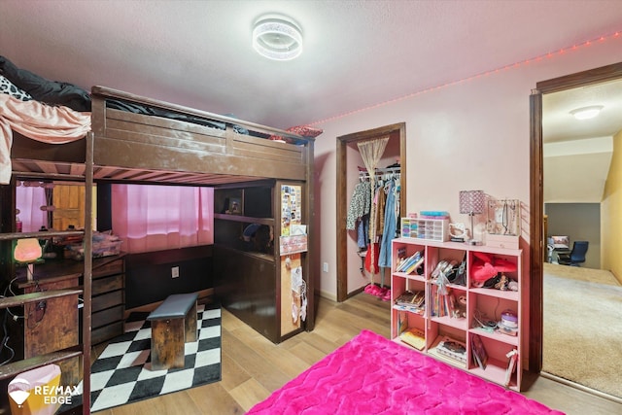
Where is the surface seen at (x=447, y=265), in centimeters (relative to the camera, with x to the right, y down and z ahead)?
(124, 53, 215)

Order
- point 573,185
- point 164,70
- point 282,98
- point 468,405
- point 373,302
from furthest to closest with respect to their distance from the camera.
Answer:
point 573,185 → point 373,302 → point 282,98 → point 164,70 → point 468,405

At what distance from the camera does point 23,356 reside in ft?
5.20

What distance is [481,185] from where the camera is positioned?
2100 mm

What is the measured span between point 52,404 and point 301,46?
9.12 ft

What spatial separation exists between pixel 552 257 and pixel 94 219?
8.13m

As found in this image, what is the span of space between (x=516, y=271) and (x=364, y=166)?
215 cm

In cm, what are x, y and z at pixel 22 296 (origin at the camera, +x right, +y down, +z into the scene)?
(-143, 44, 117)

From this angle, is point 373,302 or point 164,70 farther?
point 373,302

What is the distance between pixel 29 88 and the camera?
124cm

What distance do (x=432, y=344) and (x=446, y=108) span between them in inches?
88.1

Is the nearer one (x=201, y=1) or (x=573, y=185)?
(x=201, y=1)

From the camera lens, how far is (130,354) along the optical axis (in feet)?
6.87

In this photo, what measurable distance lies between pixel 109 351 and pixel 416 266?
2896 millimetres

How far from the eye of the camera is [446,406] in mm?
1550

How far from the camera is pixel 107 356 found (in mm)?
2057

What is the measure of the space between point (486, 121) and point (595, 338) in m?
2.31

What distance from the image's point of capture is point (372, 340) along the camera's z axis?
230 cm

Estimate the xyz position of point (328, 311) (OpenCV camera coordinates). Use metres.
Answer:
(0.22, 1.30, 2.95)

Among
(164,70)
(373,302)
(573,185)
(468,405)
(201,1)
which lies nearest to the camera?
(201,1)

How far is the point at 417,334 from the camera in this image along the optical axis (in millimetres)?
2309

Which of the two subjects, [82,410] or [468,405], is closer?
[82,410]

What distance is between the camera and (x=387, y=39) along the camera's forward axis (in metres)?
1.60
